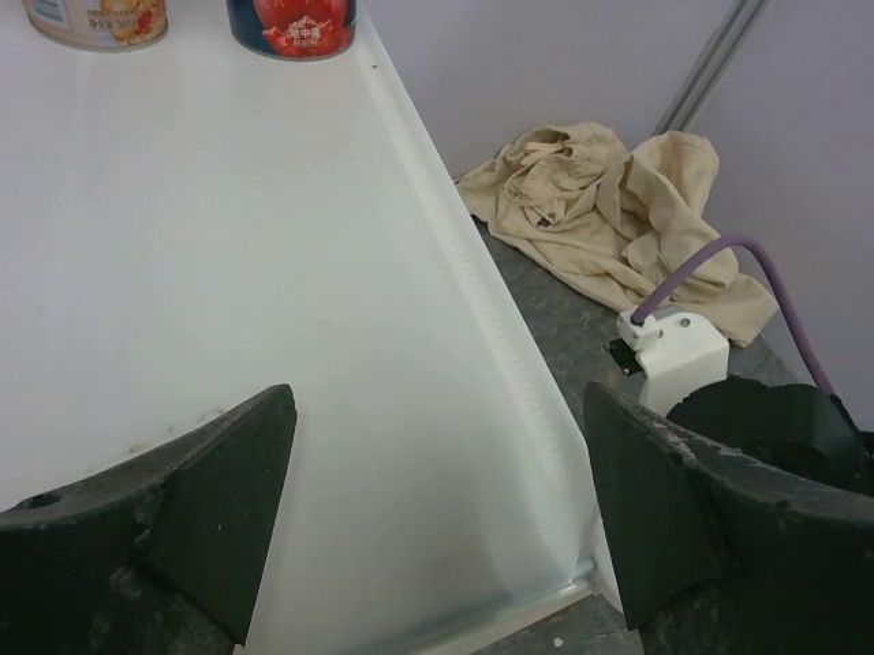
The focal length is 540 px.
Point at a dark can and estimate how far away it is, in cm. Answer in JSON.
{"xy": [280, 27], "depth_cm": 28.2}
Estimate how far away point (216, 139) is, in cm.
24.3
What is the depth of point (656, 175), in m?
0.621
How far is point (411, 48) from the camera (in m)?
0.576
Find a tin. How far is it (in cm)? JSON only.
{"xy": [101, 26], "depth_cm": 25.8}
